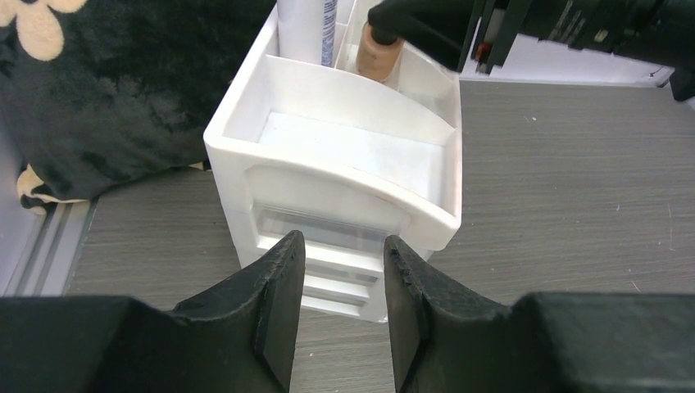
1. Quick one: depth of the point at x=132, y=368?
3.6 cm
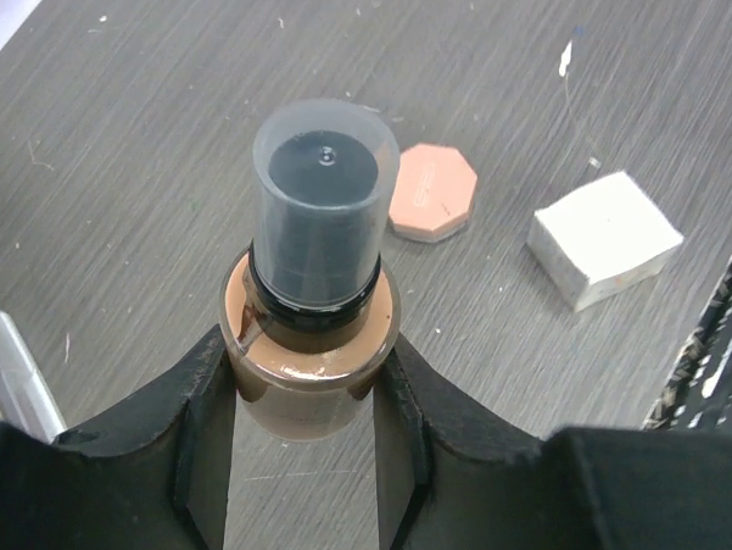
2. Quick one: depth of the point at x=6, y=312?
42.5 cm
